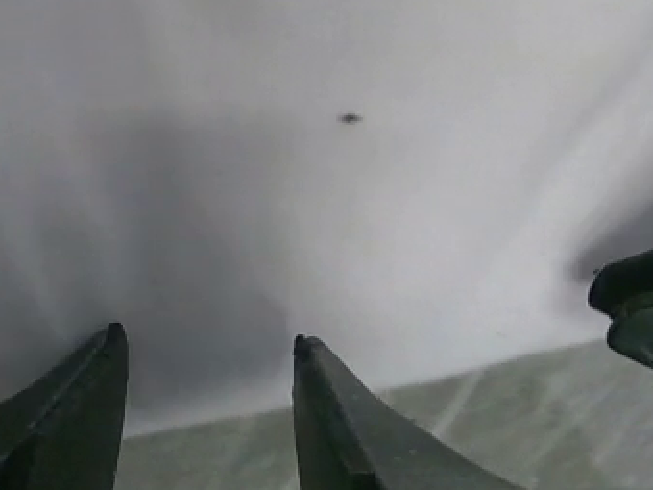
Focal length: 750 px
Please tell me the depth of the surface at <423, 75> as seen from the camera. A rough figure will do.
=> 17 cm
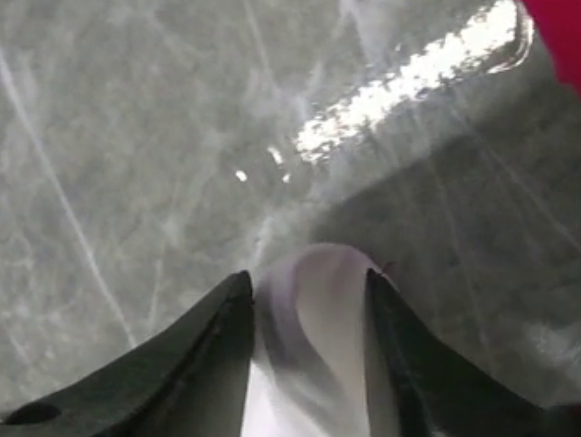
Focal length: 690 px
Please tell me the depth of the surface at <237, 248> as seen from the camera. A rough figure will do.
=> 18 cm
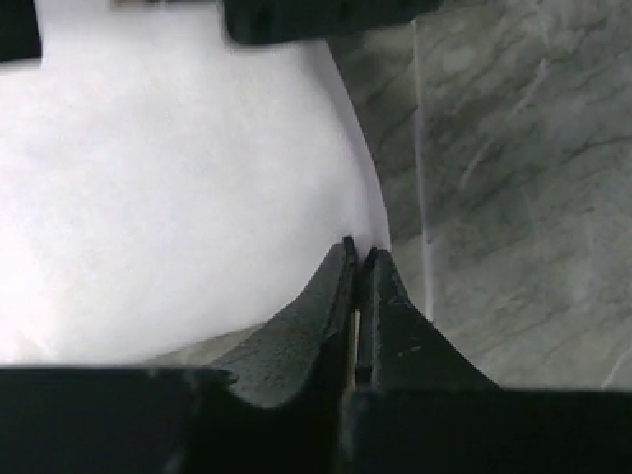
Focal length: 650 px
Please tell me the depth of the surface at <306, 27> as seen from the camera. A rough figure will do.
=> 10 cm
